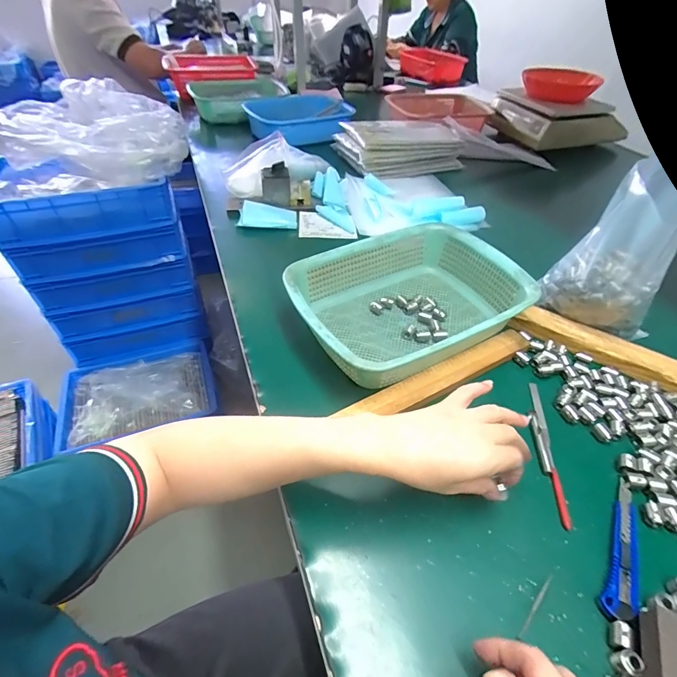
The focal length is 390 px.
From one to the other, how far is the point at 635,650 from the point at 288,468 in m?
0.293

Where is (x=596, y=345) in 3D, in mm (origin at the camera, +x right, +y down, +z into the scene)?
(342, 9, 512)

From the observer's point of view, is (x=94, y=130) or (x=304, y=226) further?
(x=94, y=130)

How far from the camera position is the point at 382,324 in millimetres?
556

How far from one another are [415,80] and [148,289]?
128.7cm

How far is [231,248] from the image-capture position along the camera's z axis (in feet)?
2.511

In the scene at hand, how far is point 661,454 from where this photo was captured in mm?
413

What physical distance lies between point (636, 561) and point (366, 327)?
371mm

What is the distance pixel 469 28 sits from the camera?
66.99 inches

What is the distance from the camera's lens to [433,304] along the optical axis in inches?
22.61

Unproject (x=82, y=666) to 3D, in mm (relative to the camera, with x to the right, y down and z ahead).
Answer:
(-136, 175, 206)

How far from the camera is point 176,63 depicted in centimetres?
122.4

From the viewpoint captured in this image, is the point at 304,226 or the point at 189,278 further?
the point at 189,278

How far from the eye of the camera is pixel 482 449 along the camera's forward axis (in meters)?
0.303

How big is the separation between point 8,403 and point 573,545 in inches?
52.01

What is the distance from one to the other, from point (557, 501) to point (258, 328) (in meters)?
0.664

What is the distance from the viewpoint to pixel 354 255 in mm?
567

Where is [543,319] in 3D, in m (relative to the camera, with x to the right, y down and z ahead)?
(0.291, -0.027, 0.546)

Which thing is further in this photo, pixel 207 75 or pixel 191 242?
pixel 191 242

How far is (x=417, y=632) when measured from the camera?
0.302 meters

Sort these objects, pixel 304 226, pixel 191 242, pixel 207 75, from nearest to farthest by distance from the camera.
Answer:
pixel 304 226 → pixel 207 75 → pixel 191 242

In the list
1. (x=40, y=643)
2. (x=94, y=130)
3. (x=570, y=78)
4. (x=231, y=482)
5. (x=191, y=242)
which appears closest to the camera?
(x=40, y=643)

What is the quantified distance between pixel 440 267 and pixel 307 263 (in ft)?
0.753
